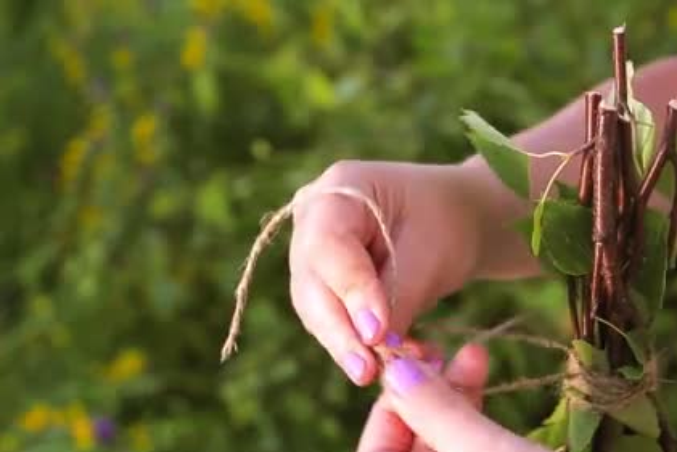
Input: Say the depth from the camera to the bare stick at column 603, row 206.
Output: 850 millimetres
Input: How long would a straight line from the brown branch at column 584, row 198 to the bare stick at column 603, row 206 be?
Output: 22 millimetres
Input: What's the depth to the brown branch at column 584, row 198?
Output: 870 millimetres
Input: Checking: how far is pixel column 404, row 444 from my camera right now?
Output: 900 millimetres
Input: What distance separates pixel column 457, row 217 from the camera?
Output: 982 millimetres
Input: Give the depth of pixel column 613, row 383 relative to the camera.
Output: 884 millimetres
